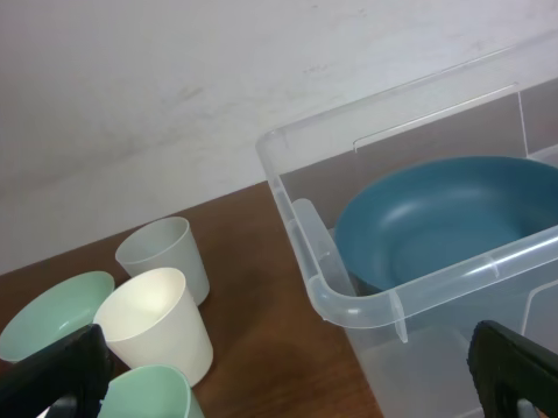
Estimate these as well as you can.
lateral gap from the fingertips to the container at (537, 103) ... 0.27 m right
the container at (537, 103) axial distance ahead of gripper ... 0.36 m
